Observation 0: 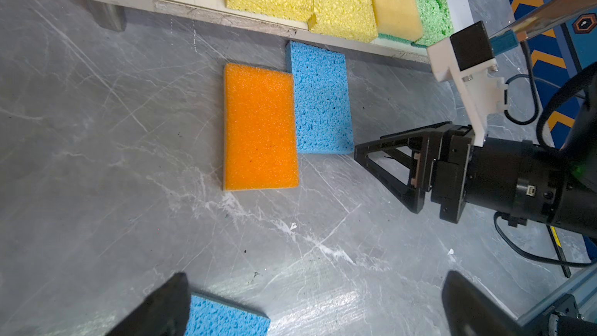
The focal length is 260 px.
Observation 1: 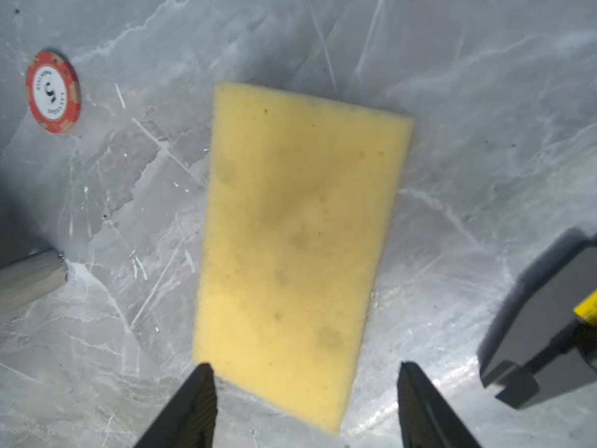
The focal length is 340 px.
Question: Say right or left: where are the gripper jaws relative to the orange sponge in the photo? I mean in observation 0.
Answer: right

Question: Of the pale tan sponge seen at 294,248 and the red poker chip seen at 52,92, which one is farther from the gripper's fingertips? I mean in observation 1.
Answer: red poker chip

